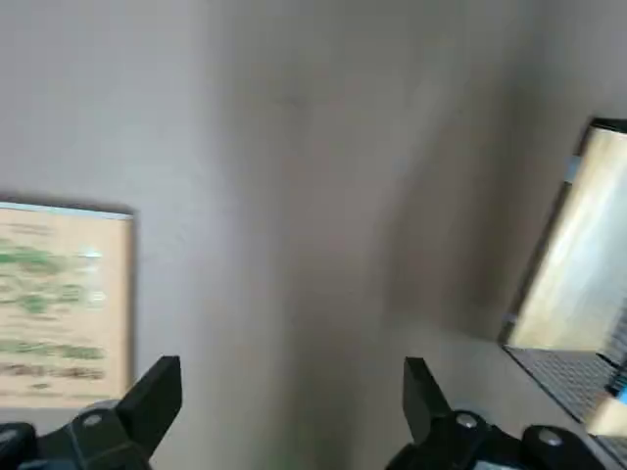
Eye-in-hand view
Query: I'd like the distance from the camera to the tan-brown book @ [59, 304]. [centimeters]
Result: About 38.0 cm from the camera.
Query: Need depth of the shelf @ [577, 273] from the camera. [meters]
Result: 0.472 m, roughly.
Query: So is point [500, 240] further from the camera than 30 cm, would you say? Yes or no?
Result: yes
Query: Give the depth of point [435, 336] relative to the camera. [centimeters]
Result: Somewhere near 48.8 cm.
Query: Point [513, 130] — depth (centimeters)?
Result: Roughly 40.6 cm from the viewpoint.
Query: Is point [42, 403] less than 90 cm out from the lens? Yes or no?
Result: yes
